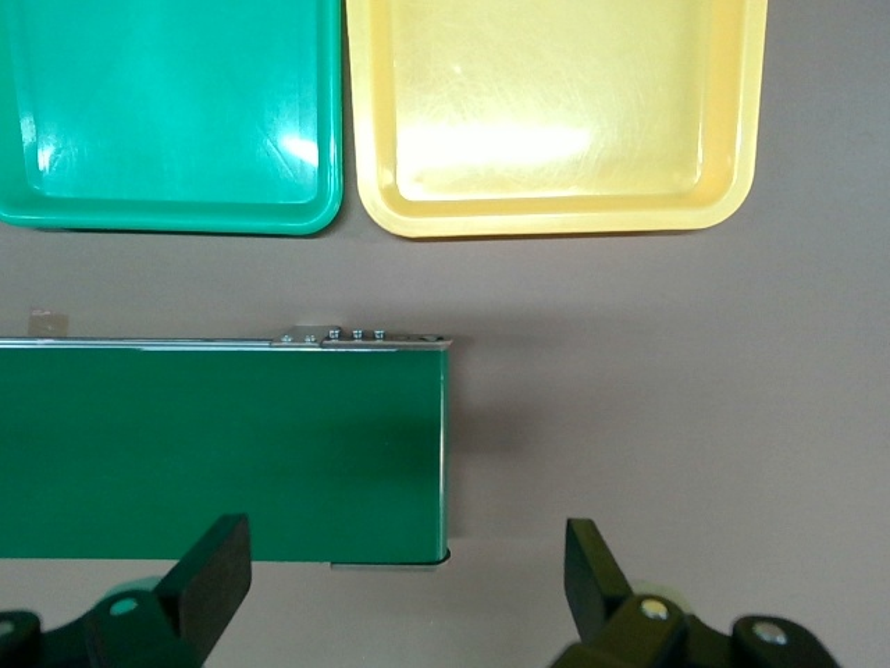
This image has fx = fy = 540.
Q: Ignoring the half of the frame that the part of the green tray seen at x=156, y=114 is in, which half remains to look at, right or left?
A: right
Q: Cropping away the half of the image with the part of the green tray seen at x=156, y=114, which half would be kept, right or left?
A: right
